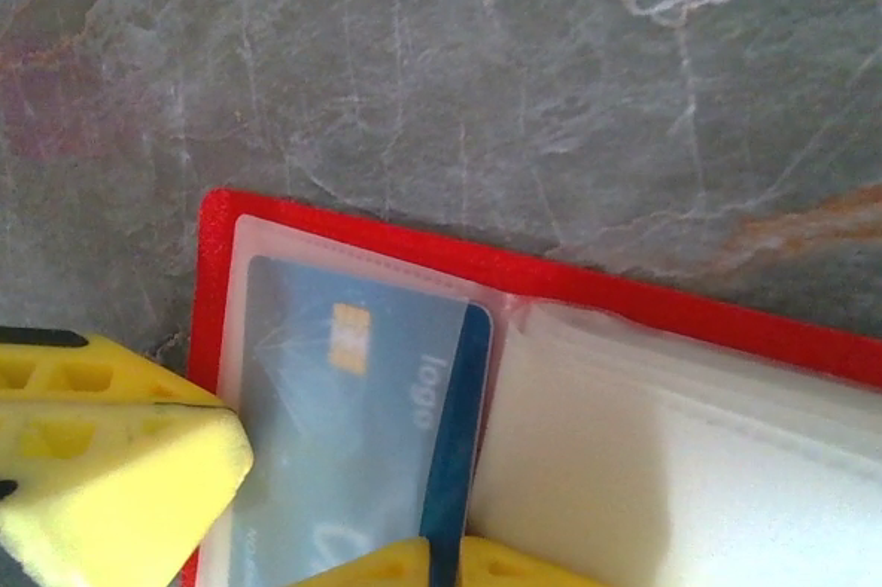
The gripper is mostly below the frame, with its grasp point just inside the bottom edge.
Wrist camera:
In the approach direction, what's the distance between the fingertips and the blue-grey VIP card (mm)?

19

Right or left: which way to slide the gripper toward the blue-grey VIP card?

left

